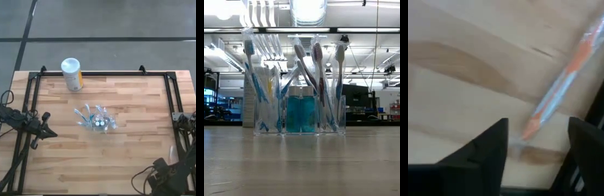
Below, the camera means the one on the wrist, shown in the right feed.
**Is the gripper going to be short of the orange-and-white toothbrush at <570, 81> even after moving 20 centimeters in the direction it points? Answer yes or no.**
No.

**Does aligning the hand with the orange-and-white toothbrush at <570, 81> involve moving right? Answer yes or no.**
Yes.

